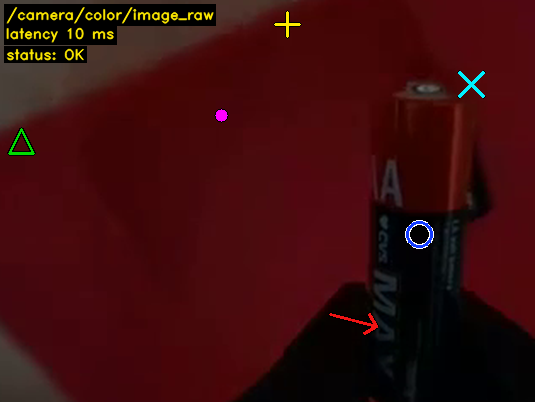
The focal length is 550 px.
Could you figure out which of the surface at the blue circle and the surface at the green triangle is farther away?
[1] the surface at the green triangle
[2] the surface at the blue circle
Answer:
1
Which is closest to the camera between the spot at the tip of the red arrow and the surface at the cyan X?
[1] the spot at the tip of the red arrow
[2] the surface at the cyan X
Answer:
1
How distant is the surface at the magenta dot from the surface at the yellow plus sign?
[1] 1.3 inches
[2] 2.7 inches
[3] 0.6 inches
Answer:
1
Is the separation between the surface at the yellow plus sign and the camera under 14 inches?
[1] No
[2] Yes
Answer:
2
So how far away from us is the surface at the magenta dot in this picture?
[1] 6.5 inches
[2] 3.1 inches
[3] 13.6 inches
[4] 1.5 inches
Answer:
1
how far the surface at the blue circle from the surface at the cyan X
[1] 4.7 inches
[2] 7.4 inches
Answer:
1
